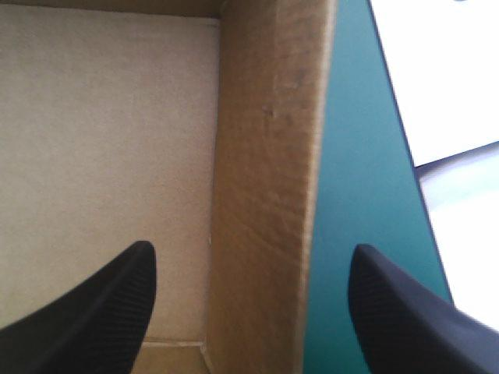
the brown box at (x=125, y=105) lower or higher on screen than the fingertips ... higher
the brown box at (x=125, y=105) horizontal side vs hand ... left
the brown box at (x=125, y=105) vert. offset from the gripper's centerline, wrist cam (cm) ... 3.2 up
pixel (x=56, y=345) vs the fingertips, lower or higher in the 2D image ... lower
